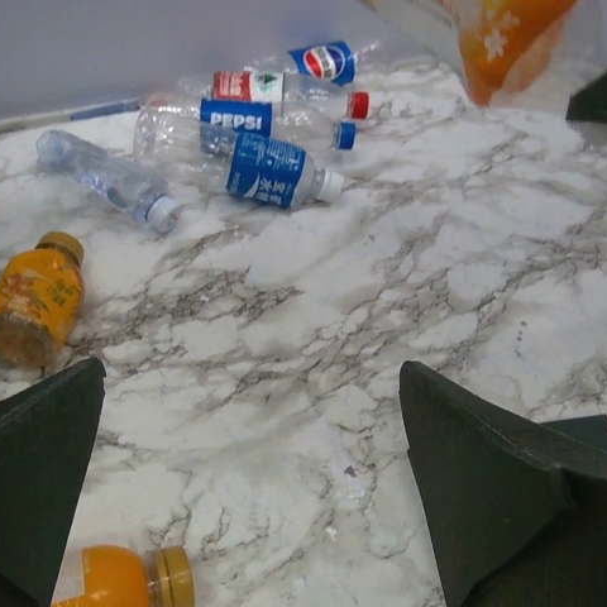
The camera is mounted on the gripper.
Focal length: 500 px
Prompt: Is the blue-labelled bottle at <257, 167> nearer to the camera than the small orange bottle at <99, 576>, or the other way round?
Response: The small orange bottle is in front.

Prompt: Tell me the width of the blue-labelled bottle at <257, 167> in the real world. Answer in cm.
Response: About 6.0 cm across.

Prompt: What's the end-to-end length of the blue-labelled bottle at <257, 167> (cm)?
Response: Around 23.4 cm long.

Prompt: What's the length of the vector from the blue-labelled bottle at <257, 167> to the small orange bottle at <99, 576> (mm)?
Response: Straight line: 364 mm.

